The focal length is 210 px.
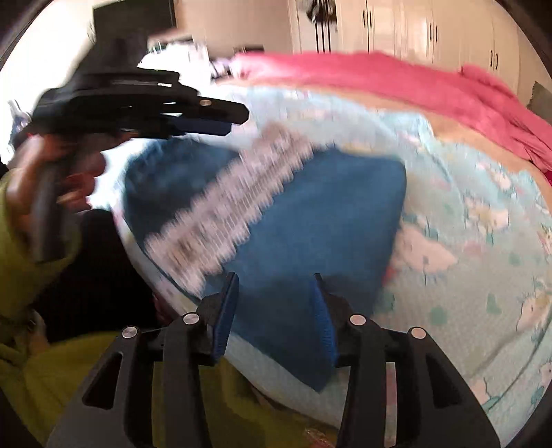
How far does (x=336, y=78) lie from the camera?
2.005 ft

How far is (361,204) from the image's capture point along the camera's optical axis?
0.175 metres

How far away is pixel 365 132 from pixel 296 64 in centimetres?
60.2

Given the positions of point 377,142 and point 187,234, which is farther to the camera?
point 377,142

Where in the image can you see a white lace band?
[234, 202]

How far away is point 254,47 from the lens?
1.799 metres

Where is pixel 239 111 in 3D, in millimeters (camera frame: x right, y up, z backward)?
(-26, 88, -144)

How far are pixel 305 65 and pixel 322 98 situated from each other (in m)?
0.336

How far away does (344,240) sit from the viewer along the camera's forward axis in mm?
156

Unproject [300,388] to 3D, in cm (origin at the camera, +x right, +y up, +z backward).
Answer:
(1.9, -11.3, -11.4)

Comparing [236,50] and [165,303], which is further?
[236,50]

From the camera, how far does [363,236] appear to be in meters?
0.156

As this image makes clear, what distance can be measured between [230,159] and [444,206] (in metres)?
0.276

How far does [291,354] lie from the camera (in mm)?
114

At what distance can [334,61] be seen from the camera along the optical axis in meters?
0.627

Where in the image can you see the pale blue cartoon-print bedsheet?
(483, 214)

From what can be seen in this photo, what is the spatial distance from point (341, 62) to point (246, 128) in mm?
592

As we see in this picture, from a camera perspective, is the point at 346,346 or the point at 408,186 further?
the point at 408,186

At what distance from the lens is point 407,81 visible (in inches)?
19.77
